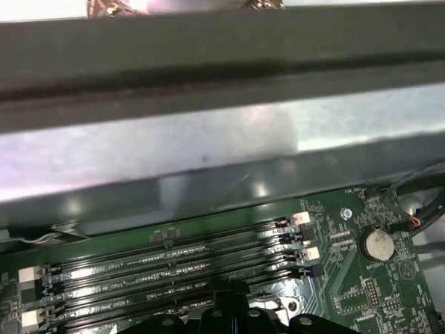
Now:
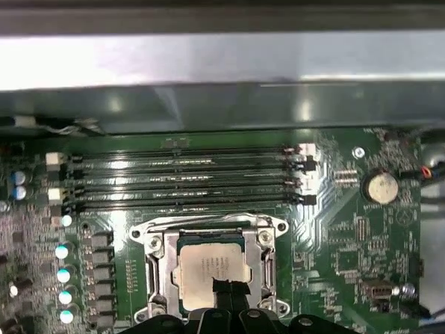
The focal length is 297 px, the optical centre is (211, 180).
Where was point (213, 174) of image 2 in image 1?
[210, 261]
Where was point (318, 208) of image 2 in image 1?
[324, 278]
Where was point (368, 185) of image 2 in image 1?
[365, 244]
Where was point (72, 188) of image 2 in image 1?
[52, 307]
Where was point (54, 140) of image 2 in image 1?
[24, 253]
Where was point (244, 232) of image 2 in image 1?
hidden
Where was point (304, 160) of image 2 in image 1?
[299, 230]
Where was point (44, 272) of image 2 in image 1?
out of view
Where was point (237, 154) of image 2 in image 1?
[231, 235]
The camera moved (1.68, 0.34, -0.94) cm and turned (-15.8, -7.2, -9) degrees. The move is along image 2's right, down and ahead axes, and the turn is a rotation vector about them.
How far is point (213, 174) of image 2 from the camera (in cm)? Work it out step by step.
Match in image 1: (210, 261)
Lens distortion: small
Without the rotation = (210, 261) rotated by (15.8, 7.2, 9) degrees = (241, 179)
Disparity in x = 241 - 213 = 28 px
Pixels from centre = 241 - 211 = 30 px
Depth = (focal length · move right - pixels from centre · move ahead) / disparity = (297 · 1.68 - 30 · (-0.94)) / 28 = (498.96 - (-28.2)) / 28 = 527.16 / 28 = 18.8 cm
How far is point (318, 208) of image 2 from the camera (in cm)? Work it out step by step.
Match in image 1: (324, 278)
Lens distortion: small
Without the rotation = (324, 278) rotated by (15.8, 7.2, 9) degrees = (350, 215)
Disparity in x = 350 - 318 = 32 px
Pixels from centre = 350 - 211 = 139 px
Depth = (focal length · move right - pixels from centre · move ahead) / disparity = (297 · 1.68 - 139 · (-0.94)) / 32 = (498.96 - (-130.66)) / 32 = 629.62 / 32 = 19.7 cm
